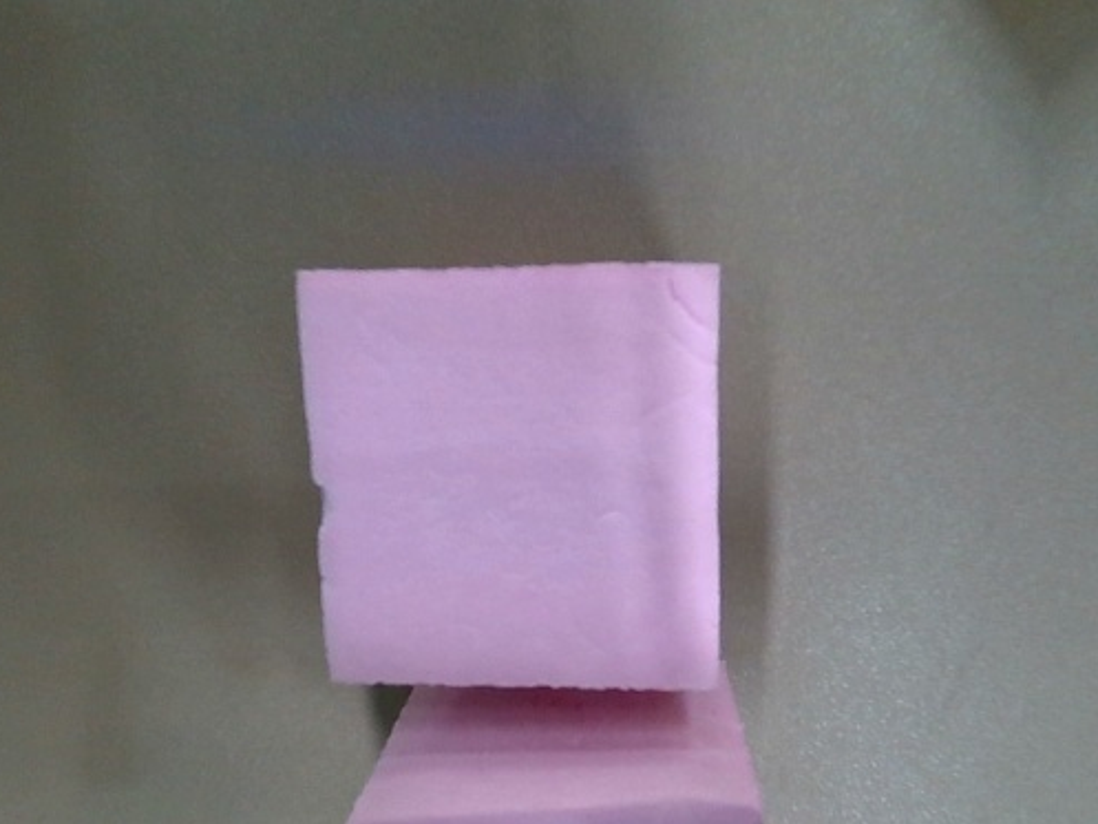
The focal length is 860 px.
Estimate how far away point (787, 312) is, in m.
0.18
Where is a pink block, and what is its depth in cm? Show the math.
Pixel: (515, 434)
Endpoints: (508, 270), (508, 685)
Apparent size = 685 - 270 = 415 px
Real size: about 6.1 cm
Distance from the camera = focal length * real size / apparent size = 860 * 6.1 / 415 = 12.6 cm
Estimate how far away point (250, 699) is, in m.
0.20
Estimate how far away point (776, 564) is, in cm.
18.5
